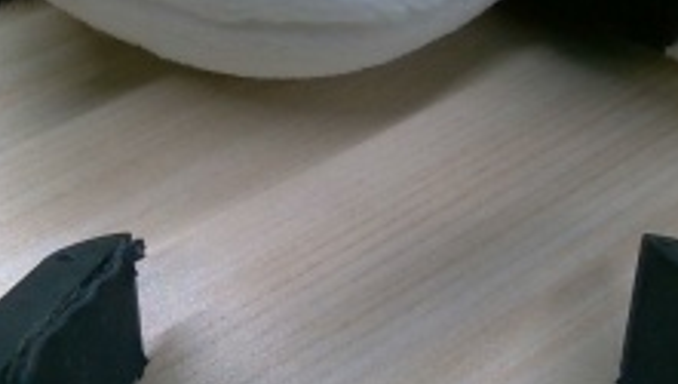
Report the point-to-point distance between the point at x=480, y=339 and the point at x=648, y=62.
[A] 72 millimetres [B] 34 millimetres
A

What's the camera's distance to the point at x=170, y=182?
[A] 299 millimetres [B] 190 millimetres [C] 121 millimetres
C

I'd like the distance from the camera to the point at x=480, y=339.
[A] 106 millimetres [B] 213 millimetres [C] 852 millimetres [D] 425 millimetres
A

Estimate the camera's range to the point at x=541, y=19.
[A] 145 millimetres [B] 241 millimetres [C] 87 millimetres [D] 402 millimetres
A

From where the camera stands, is the point at x=648, y=62 or the point at x=75, y=290 closer?
[A] the point at x=648, y=62 [B] the point at x=75, y=290
B

i need the depth for the point at x=526, y=192
[A] 214 millimetres [B] 670 millimetres [C] 379 millimetres [D] 121 millimetres
D

Give me the range from the camera to the point at x=562, y=238.
[A] 219 millimetres [B] 413 millimetres [C] 116 millimetres [D] 62 millimetres
C

Measure how far the point at x=562, y=238 and the point at x=170, y=182 are from each other.
[A] 71 millimetres [B] 36 millimetres
A

